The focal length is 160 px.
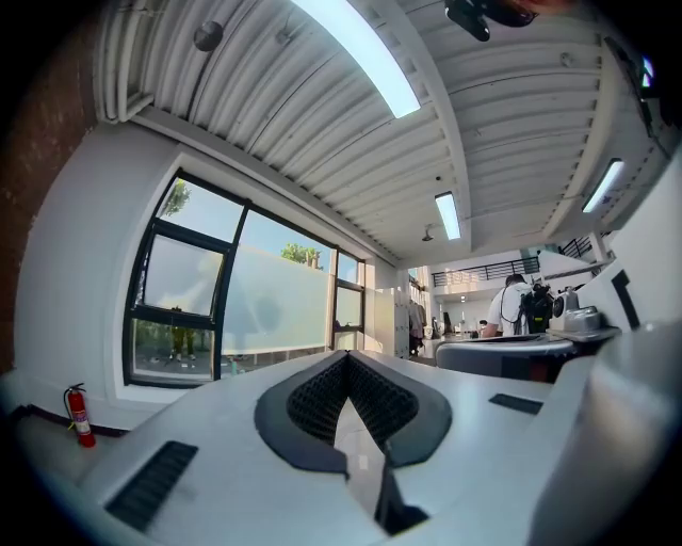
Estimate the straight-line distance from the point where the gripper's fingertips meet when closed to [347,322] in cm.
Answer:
295.6

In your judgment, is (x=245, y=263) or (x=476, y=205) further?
(x=476, y=205)

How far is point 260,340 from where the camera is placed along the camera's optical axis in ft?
5.652

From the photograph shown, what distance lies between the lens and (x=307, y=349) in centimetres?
222.4

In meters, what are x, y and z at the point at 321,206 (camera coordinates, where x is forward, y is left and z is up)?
(2.215, 0.340, 0.942)

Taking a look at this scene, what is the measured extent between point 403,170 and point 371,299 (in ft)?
7.776

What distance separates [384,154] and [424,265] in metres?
2.961

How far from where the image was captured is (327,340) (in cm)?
249.2

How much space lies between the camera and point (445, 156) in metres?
1.354

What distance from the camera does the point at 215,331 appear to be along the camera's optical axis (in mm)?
1292

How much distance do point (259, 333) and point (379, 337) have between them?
6.973 feet

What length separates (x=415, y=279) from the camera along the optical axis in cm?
427.7

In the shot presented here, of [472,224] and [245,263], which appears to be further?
[472,224]

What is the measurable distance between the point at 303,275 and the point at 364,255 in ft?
4.947

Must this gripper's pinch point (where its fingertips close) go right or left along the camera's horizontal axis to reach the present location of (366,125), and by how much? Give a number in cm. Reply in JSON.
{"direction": "right", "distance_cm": 18.7}

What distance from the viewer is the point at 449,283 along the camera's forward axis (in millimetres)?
3858

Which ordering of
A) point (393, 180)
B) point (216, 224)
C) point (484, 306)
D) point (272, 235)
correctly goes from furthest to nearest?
1. point (484, 306)
2. point (272, 235)
3. point (393, 180)
4. point (216, 224)

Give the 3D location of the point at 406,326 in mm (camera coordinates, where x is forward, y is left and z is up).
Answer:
(3140, -1281, -1151)

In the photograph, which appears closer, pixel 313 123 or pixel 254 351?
pixel 313 123

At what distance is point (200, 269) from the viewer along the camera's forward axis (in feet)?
4.663

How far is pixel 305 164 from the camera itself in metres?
1.637

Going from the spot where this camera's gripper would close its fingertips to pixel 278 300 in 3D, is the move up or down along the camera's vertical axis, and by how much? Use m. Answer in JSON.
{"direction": "down", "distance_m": 0.321}

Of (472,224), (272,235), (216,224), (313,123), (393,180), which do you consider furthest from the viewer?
(472,224)

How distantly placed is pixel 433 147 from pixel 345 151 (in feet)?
3.011

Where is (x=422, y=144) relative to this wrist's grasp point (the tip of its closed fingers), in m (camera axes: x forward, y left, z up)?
(1.180, -0.777, 1.343)

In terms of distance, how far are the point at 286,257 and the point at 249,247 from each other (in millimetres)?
524

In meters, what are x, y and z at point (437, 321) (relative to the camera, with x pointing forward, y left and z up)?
(3.857, -2.462, -1.331)
